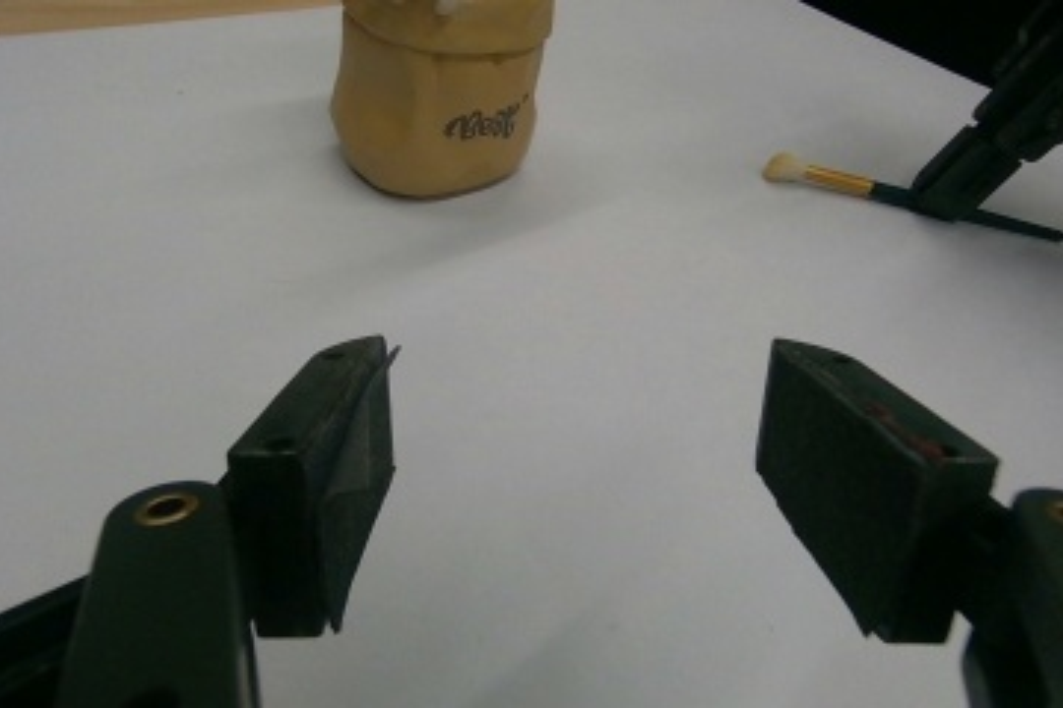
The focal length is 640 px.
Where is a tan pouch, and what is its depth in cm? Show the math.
Position in the image: (432, 98)
Edges: (335, 98), (532, 98)
Size in pixels = 532 - 335 = 197 px
Physical size ≈ 7.7 cm
Distance = focal length · physical size / size in pixels = 640 · 7.7 / 197 = 25.0 cm
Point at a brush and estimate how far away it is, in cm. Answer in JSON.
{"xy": [789, 169], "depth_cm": 32.8}
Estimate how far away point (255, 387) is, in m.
0.183
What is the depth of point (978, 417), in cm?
23.1
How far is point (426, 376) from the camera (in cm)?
19.8
